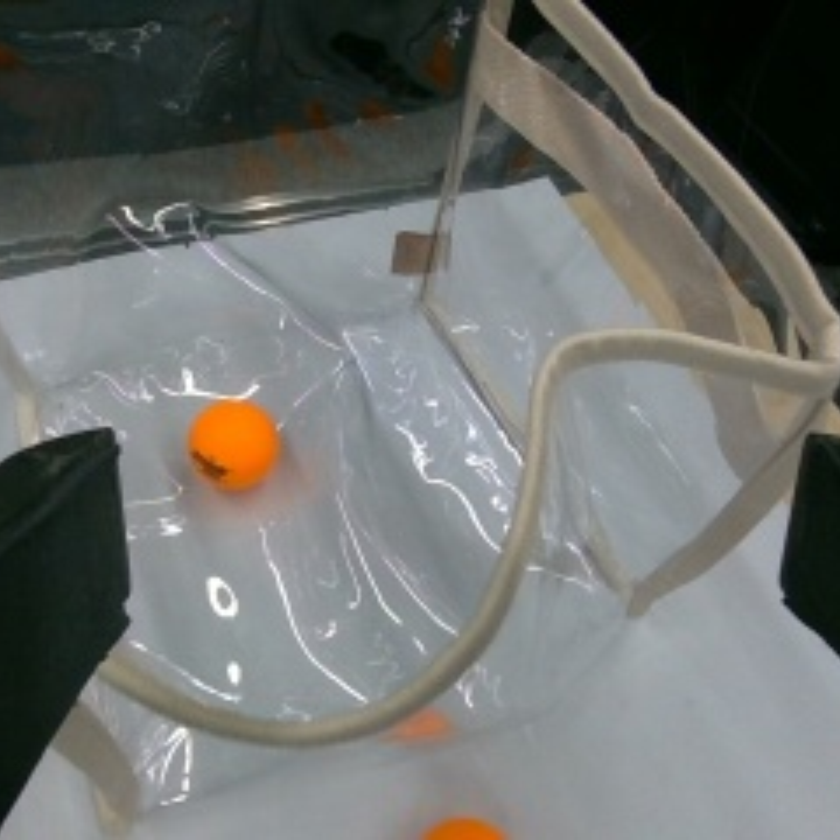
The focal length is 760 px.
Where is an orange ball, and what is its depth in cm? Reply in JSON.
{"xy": [236, 435], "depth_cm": 34.4}
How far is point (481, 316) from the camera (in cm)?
43.4
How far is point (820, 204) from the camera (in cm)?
146.2
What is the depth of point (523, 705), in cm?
32.0
